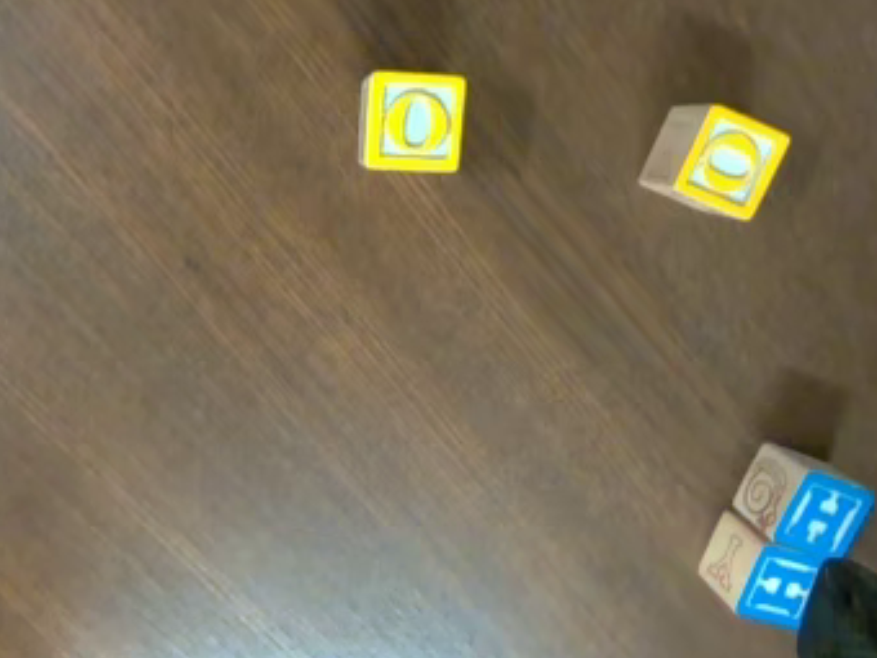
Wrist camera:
Q1. How wide is the yellow block at (408, 99), so I know how far to open the claw? Give it in mm. Digits only.
A1. 32

Q2. How far is the yellow block at (408, 99) from where the picture was taken? Give it in mm. Digits only.
A2. 266

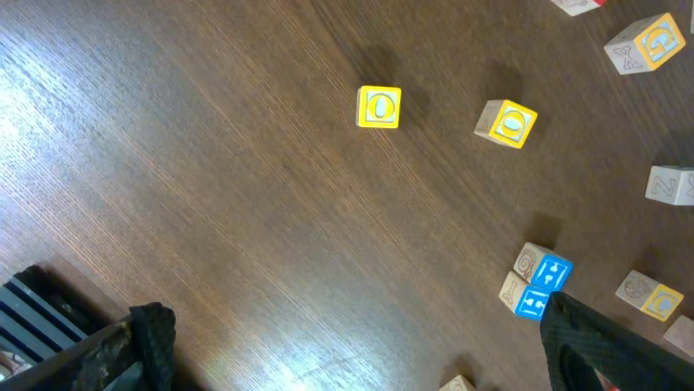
Q3. How far is the yellow block at (380, 99) from where the picture was taken? Give it in mm. Digits only.
A3. 266

